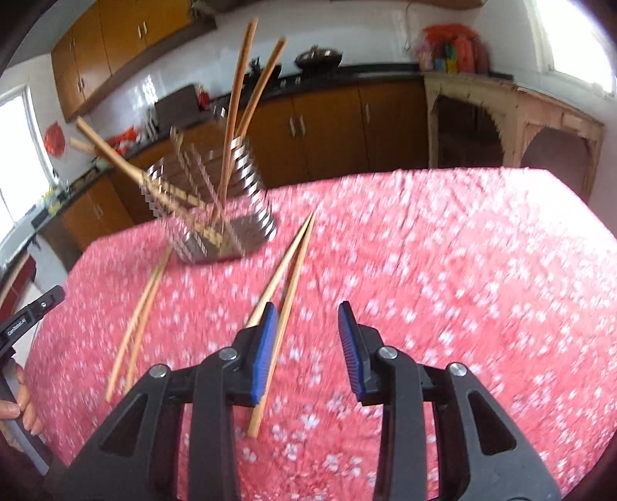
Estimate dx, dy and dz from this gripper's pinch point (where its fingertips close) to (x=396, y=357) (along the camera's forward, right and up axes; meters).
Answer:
(-0.056, 0.030, -0.001)

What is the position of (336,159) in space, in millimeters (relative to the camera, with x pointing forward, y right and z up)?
(1361, 175, 560)

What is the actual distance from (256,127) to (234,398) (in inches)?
55.39

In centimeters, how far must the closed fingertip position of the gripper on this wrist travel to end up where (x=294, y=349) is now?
6.8

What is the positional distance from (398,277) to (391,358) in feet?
0.498

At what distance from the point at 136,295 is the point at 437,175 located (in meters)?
0.512

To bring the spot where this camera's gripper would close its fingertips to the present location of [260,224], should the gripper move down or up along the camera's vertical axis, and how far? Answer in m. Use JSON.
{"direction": "up", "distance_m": 0.067}

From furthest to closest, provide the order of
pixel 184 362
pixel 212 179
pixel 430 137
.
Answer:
pixel 430 137, pixel 212 179, pixel 184 362

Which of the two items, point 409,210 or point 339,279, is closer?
point 339,279

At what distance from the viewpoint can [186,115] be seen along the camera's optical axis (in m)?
1.513

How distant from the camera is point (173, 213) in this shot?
253 millimetres

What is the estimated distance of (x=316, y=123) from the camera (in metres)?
1.211

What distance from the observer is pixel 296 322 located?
200 millimetres

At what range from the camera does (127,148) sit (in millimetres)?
1492

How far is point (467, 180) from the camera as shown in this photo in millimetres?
322

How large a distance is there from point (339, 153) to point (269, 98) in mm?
530

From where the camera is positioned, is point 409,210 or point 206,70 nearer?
point 409,210

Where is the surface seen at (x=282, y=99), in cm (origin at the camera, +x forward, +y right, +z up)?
(110.9, -14.1, 83.9)

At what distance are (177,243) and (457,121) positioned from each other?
1.570 m

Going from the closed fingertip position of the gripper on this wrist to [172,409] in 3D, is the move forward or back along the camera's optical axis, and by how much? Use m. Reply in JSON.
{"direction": "back", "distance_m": 0.075}

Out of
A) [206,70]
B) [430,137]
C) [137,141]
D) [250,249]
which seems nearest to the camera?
[250,249]

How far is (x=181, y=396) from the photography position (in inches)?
2.34

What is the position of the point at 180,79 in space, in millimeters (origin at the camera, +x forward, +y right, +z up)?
(1367, -1054, 1424)

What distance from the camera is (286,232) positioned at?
0.301m

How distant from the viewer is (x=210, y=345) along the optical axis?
7.69 inches

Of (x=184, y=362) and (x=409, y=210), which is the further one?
(x=409, y=210)
